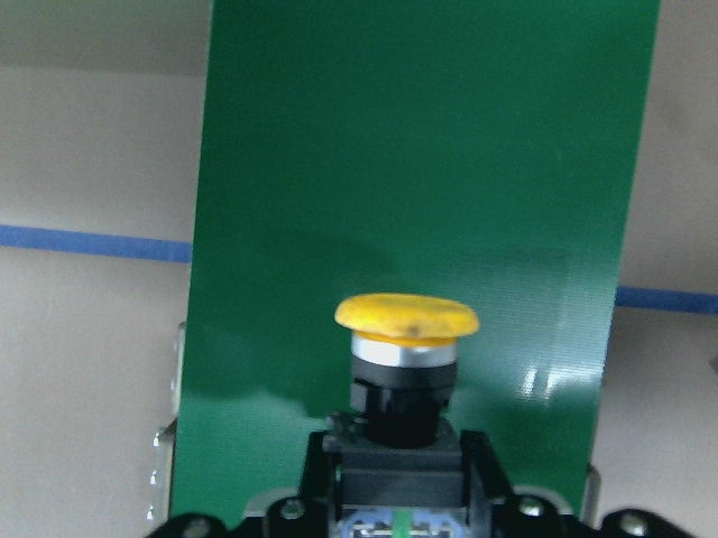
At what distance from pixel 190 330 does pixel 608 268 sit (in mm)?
147

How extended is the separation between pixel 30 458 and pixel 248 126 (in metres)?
0.207

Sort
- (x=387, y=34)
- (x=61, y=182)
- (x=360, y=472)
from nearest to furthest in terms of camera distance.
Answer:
(x=360, y=472) → (x=387, y=34) → (x=61, y=182)

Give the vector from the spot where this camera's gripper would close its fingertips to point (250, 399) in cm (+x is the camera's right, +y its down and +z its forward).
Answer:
(-5.2, -1.2, 2.2)

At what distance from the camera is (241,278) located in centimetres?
17.8

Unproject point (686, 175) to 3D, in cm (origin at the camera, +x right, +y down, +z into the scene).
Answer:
(15.9, -4.6, 25.5)

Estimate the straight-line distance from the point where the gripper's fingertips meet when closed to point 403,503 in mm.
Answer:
34

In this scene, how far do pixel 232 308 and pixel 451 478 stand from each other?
9.2 cm

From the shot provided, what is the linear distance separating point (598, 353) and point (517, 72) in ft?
0.335

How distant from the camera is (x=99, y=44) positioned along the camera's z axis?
0.239 metres

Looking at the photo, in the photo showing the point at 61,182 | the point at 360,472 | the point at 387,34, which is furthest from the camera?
the point at 61,182

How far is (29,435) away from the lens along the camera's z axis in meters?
0.254

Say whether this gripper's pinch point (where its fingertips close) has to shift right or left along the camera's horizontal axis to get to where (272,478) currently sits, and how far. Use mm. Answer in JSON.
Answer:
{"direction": "left", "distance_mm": 45}

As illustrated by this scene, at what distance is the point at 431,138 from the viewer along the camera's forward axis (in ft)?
0.576

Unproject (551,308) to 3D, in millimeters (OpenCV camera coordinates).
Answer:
(66, 14, 183)

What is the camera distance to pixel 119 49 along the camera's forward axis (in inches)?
9.41

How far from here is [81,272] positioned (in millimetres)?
248

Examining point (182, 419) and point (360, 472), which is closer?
point (360, 472)

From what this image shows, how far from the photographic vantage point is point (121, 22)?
0.781 feet

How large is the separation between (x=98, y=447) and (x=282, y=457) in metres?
0.126

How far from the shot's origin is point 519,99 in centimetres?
17.5

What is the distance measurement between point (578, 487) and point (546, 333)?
0.059 metres

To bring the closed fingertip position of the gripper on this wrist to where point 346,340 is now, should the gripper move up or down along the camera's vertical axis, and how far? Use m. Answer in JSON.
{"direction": "up", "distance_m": 0.033}

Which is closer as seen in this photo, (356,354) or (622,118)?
(356,354)

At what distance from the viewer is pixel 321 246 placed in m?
0.178

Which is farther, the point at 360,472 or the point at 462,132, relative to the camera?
the point at 462,132

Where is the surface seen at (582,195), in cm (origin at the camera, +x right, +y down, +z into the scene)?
(7.6, -2.5, 17.9)
